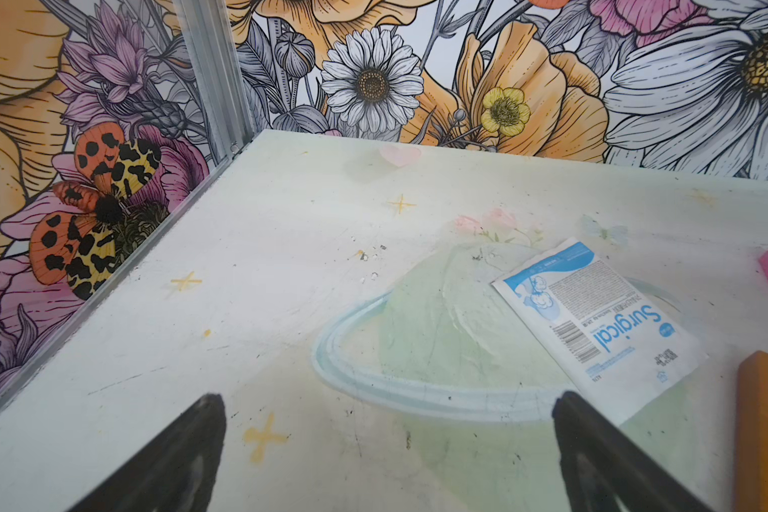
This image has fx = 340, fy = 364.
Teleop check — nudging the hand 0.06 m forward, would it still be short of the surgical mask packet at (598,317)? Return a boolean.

true

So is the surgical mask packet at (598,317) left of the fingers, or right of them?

right

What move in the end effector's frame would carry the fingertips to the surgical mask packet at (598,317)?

0.148 m to the right / 0.078 m down / 0.125 m forward

